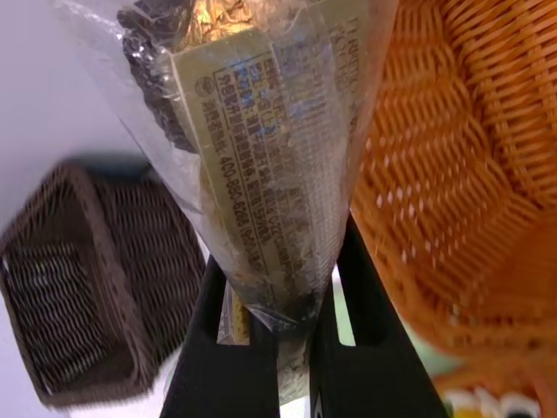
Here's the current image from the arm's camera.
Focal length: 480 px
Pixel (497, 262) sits 20.8 cm from the camera.
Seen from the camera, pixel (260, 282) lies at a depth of 8.5 cm.
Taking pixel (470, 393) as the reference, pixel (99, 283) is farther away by 33.8 cm.
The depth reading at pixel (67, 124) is 31.8 cm.
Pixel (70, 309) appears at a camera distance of 57.1 cm.
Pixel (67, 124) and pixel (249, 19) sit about 30.0 cm from each other.
